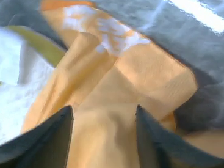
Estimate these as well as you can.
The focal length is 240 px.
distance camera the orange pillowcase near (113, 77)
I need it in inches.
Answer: 9 in
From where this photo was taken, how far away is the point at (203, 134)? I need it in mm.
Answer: 249 mm
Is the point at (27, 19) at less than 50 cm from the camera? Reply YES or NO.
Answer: YES
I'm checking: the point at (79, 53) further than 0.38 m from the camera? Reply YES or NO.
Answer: NO
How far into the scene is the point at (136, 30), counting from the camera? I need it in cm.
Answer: 29 cm
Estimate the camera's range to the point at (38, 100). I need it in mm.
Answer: 251 mm
